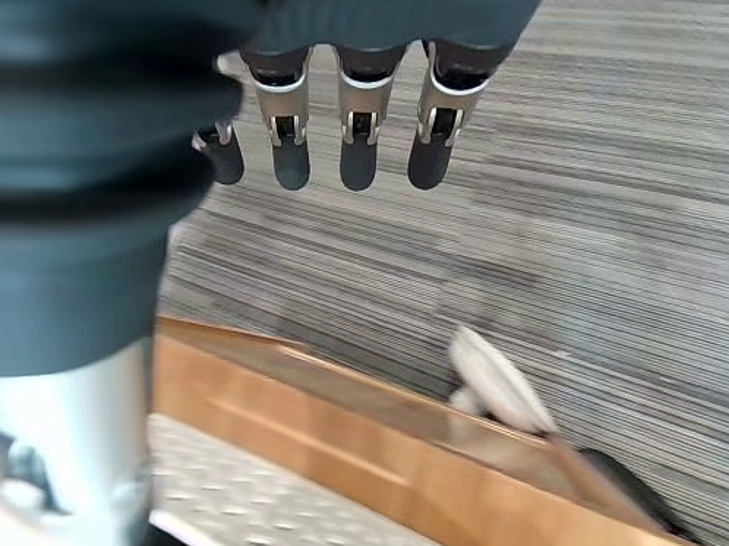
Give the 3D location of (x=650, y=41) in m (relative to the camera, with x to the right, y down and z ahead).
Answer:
(0.326, -0.265, 0.573)

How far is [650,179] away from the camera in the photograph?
541mm

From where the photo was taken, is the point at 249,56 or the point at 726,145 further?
the point at 726,145

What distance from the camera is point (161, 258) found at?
0.196 ft

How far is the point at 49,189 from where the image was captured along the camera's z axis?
0.142 feet

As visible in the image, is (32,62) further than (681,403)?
No

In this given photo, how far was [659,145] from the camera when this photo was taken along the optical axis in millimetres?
546

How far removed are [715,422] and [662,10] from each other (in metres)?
0.458

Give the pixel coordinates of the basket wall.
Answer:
[271,537]

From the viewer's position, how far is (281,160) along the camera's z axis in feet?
0.576

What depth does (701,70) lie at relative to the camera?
0.551 meters

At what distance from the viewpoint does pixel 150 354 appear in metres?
0.065

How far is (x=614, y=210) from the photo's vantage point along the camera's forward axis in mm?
545

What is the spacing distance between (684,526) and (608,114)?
1.437 feet

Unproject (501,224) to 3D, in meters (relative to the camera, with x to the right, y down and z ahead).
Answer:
(0.163, -0.058, 0.579)

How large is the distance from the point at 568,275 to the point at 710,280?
128mm

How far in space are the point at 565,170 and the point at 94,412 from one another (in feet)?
1.950

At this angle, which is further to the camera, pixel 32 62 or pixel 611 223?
pixel 611 223
